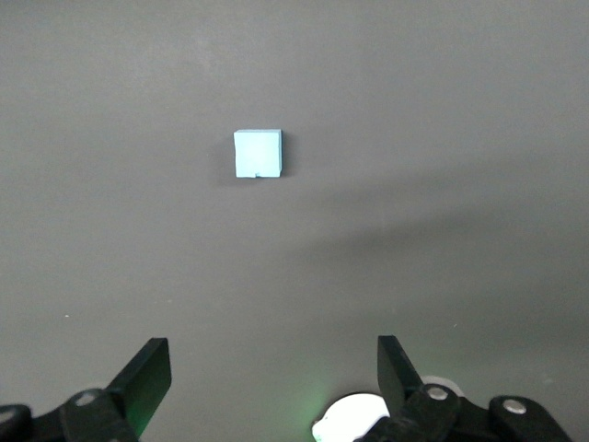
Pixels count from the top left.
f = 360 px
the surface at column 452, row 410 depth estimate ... 9.8 cm.
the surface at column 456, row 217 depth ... 57.1 cm.
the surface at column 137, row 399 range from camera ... 12.1 cm.
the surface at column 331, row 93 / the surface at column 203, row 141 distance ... 20.1 cm.
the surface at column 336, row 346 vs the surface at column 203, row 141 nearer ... The surface at column 203, row 141.
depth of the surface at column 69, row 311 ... 61.9 cm.
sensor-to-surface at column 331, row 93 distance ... 51.3 cm.
